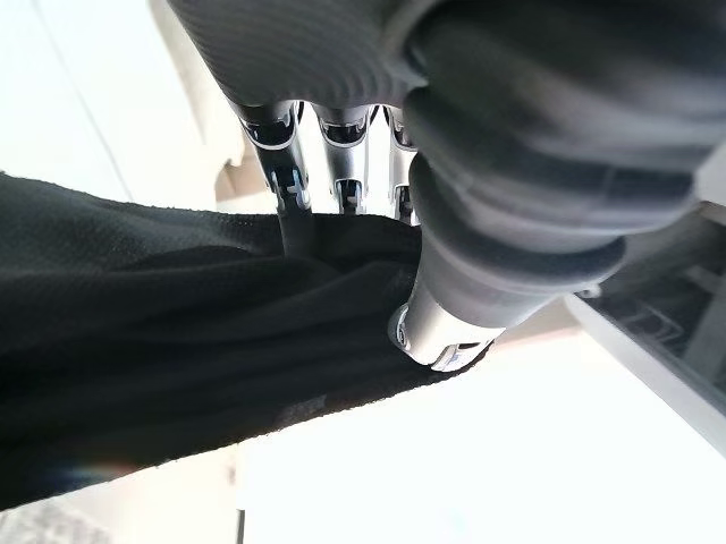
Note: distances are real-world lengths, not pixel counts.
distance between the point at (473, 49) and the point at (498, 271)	3.5 centimetres
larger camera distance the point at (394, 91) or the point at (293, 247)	The point at (293, 247)
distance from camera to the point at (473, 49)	4.6 centimetres
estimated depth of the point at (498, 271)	6.5 centimetres
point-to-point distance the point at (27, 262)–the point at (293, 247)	7.4 centimetres
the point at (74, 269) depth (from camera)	8.8 centimetres
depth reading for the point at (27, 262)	8.2 centimetres
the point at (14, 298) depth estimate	6.7 centimetres
